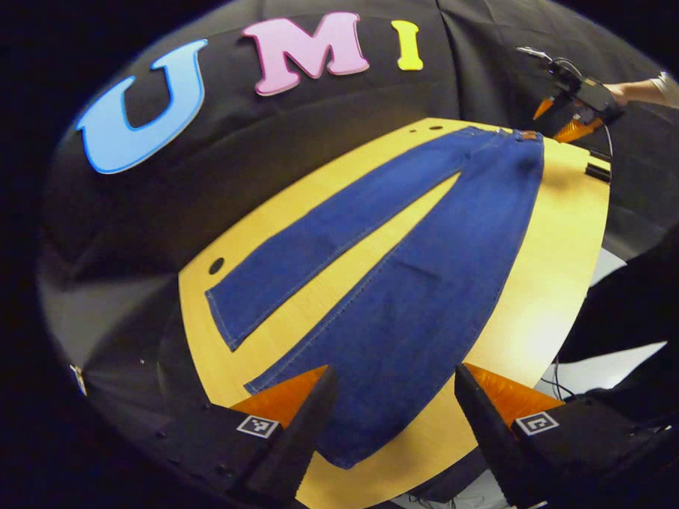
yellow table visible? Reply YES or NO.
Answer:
YES
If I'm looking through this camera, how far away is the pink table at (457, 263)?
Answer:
not in the image
